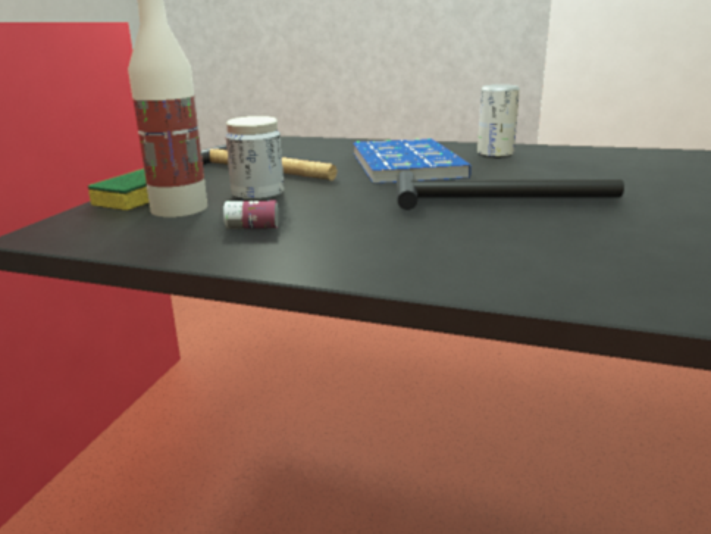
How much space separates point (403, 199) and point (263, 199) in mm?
202

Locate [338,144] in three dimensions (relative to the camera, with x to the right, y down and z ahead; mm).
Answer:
(-35, -256, 1130)

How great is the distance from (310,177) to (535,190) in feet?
1.143

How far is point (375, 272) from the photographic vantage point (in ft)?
1.767

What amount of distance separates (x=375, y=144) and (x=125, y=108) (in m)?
0.667

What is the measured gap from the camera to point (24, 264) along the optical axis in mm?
615

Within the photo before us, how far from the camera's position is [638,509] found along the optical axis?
1126mm

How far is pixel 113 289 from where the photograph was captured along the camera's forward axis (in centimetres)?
132.2

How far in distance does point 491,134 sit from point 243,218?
20.76 inches

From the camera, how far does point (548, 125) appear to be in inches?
74.98

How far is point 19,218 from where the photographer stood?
1.044 metres

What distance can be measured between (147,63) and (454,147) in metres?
0.624

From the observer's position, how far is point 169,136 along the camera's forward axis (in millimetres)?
671

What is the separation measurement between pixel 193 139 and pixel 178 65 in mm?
92

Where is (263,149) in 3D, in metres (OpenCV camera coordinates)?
(-0.126, -0.162, 0.741)

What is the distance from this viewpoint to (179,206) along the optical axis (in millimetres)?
709

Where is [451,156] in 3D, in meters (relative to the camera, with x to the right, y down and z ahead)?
(0.160, -0.185, 0.909)

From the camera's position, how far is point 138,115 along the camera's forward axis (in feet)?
2.192
